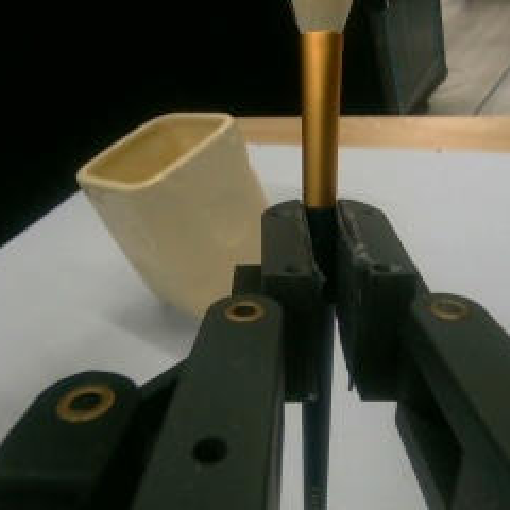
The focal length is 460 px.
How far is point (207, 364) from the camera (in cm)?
6.1
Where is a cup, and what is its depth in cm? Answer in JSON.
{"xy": [168, 185], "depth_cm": 24.2}
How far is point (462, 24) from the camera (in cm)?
277.4
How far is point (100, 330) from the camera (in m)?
0.341
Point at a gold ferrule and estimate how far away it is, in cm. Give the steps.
Position in the image: (319, 43)
Endpoints: (321, 32), (321, 207)
Apparent size = 207 − 32 = 175 px
Physical size ≈ 3.1 cm
Distance from the camera = focal length × physical size ÷ apparent size = 460 × 3.1 ÷ 175 = 8.1 cm
